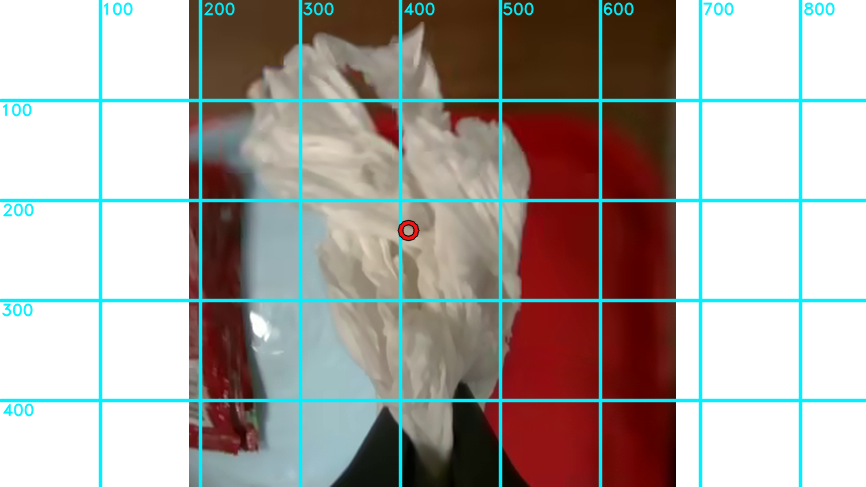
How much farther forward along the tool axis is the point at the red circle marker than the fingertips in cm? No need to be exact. 2 centimetres
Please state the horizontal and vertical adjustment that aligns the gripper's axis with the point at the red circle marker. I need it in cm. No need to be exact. 1 centimetre to the left / 3 centimetres up
